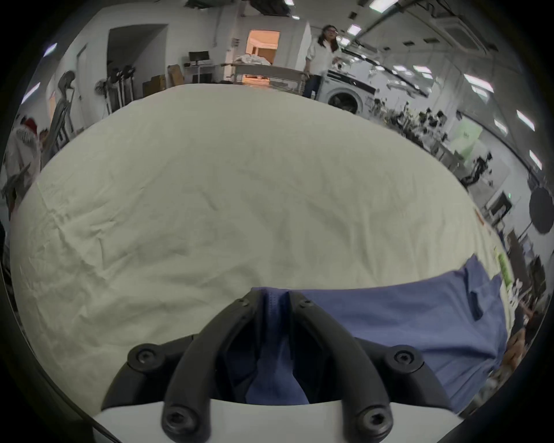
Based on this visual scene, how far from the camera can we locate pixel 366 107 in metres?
1.38

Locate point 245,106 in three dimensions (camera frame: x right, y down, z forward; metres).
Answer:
(-0.086, -0.314, 0.368)

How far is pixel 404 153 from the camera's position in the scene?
1.415 feet

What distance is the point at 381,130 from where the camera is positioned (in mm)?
574

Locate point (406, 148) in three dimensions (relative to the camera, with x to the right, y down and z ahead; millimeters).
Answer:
(534, -304, 497)

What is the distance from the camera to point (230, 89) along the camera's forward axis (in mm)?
541

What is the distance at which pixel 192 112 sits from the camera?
301 mm

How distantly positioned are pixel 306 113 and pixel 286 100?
0.548 feet

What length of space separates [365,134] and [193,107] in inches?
20.09

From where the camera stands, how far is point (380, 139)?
442mm

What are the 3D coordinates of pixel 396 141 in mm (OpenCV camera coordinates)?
(501, -338, 517)

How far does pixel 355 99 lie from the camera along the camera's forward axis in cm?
135.6

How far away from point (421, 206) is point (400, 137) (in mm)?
711

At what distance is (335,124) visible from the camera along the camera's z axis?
1.301 feet

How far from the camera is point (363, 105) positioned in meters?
1.37
